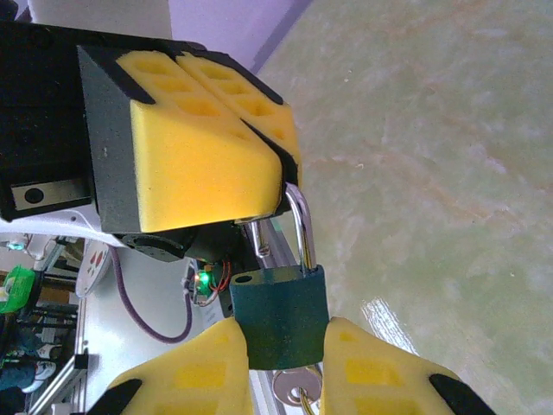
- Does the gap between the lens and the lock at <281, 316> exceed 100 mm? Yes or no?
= No.
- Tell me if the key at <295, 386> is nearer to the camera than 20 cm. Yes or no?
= Yes.
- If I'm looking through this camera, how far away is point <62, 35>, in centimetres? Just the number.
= 10.4
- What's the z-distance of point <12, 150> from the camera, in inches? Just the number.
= 4.2
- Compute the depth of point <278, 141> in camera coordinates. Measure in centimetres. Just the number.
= 8.9
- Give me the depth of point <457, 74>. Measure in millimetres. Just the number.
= 291
